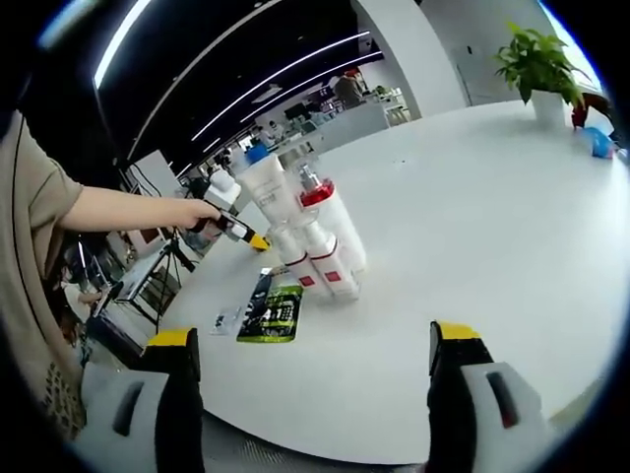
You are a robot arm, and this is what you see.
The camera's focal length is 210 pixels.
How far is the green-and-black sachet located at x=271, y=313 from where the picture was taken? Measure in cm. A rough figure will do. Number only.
28

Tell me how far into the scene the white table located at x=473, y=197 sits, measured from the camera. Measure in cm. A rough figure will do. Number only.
26

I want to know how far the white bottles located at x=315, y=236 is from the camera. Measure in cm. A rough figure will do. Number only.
20

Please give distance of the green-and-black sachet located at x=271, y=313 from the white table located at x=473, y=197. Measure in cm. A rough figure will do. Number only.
37

